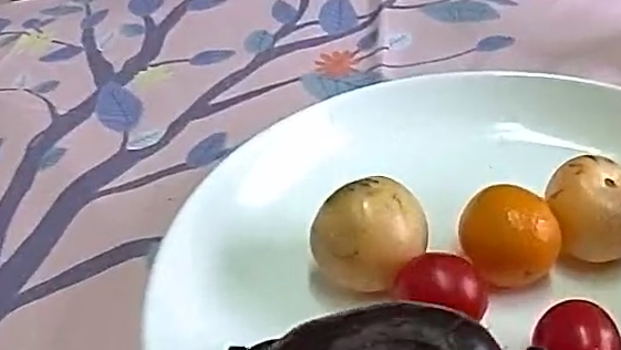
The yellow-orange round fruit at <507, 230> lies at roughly 227 mm from the camera.
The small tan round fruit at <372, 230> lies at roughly 223 mm from the camera.
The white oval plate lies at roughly 237 mm from the camera.
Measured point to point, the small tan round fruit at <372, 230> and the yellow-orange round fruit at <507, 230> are 46 mm apart.
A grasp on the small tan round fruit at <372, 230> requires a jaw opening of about 41 mm.
